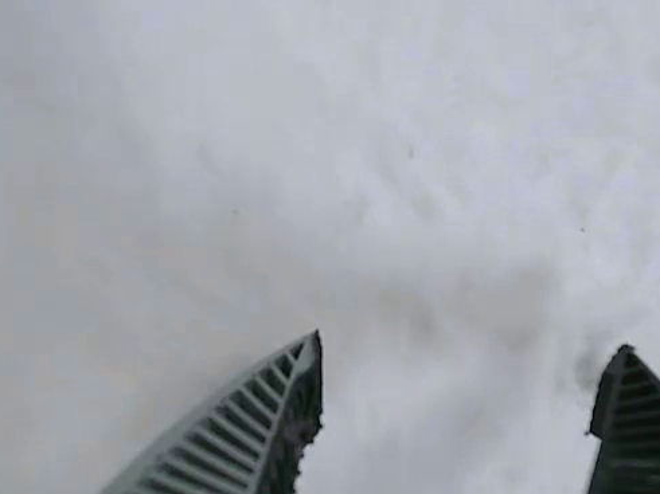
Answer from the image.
I'd like the distance from the camera to pixel [523, 418]. Use a full sentence.
From the viewpoint of this photo, pixel [523, 418] is 132 mm away.
Camera distance of pixel [296, 2]? Use a full sentence.
Pixel [296, 2] sits 133 mm from the camera.
Which is farther away in this picture, pixel [623, 410] or pixel [437, 282]? Use a full sentence.
Of pixel [623, 410] and pixel [437, 282], the more distant from the viewpoint is pixel [437, 282].
